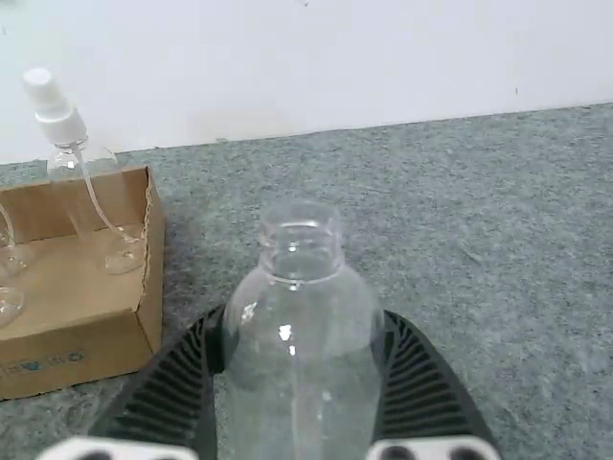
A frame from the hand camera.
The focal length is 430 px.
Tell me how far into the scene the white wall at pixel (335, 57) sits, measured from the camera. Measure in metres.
0.502 m
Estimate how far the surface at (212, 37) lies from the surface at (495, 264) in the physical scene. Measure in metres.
0.361 m
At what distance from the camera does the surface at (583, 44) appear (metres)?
0.538 m
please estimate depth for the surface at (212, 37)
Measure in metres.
0.457 m
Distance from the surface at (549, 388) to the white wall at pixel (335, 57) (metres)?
0.396 m
